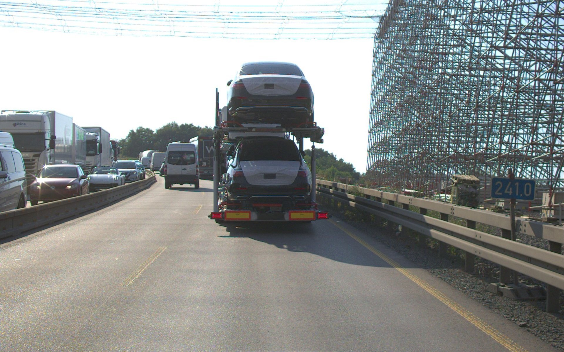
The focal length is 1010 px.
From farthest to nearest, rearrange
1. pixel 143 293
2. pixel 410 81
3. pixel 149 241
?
1. pixel 410 81
2. pixel 149 241
3. pixel 143 293

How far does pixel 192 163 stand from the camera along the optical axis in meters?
57.1

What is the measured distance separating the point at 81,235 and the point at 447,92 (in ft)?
129

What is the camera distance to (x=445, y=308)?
10653 mm

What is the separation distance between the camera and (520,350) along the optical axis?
830 centimetres

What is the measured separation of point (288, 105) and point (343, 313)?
36.2 feet

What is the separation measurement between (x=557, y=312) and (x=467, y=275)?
355cm

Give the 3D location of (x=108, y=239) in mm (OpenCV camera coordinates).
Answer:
(-3318, 1287, 19445)

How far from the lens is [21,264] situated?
1470 centimetres

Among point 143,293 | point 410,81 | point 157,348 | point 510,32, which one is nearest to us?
point 157,348

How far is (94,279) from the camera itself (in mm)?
13072

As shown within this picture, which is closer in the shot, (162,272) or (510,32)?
(162,272)

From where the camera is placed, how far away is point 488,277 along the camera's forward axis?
13645mm

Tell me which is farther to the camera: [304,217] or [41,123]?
[41,123]

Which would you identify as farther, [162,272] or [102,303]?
[162,272]

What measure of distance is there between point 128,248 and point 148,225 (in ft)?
20.1

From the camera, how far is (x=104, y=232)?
21262 mm

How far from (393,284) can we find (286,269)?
2.10 metres

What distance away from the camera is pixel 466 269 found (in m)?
14.8

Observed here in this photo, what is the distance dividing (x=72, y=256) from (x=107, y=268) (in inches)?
72.2

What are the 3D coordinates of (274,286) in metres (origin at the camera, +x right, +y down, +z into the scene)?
(-0.07, 1.39, 12.29)

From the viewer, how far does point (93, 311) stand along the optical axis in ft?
33.6

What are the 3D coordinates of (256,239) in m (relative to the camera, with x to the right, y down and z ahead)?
(-0.48, 1.37, 20.61)
